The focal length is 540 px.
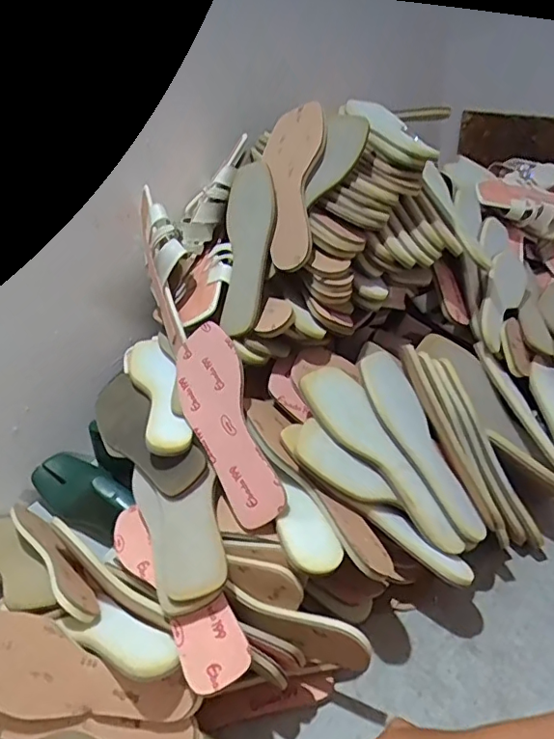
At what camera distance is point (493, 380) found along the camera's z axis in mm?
695

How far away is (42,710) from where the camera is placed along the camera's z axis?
1.614 ft

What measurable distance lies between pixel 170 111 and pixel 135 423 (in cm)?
40.1

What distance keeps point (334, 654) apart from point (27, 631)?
0.965 feet

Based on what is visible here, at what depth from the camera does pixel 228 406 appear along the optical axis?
576mm

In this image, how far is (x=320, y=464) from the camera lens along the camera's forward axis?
0.573m

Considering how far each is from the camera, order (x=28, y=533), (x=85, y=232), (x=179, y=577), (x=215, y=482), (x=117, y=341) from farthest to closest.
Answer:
(x=117, y=341)
(x=85, y=232)
(x=28, y=533)
(x=215, y=482)
(x=179, y=577)

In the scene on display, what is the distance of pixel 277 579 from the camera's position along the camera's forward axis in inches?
19.90

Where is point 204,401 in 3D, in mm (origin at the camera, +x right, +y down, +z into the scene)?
(-80, 36, 592)

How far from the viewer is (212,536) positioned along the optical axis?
512 mm

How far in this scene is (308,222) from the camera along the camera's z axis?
2.085ft

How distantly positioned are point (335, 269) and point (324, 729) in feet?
1.578

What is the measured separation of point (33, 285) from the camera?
2.166 ft

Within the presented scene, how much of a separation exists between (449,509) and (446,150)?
2.779ft

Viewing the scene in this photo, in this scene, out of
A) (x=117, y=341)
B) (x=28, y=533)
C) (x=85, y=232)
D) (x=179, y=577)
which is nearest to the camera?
(x=179, y=577)

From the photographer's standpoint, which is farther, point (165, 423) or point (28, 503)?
point (28, 503)

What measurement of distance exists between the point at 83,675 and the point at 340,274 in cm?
48.4

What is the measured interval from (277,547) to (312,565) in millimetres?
47

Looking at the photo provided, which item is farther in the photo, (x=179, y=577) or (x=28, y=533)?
(x=28, y=533)

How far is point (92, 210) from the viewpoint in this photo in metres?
0.682

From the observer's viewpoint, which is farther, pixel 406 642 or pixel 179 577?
pixel 406 642

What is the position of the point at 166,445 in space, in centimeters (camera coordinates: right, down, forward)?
(-11.7, 8.0, 56.8)

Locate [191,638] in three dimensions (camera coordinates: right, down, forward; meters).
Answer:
(-0.075, 0.237, 0.472)
